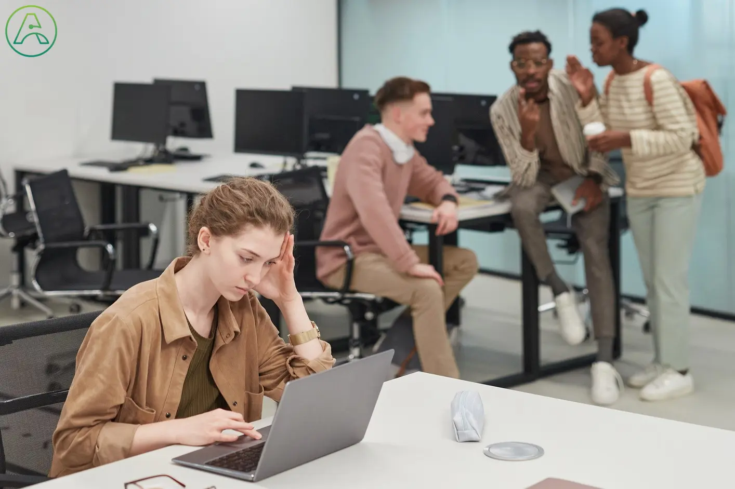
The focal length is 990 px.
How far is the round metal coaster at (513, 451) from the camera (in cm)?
175.1
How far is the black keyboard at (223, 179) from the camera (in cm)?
532.0
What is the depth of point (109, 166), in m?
5.988
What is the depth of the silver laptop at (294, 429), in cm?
168.6
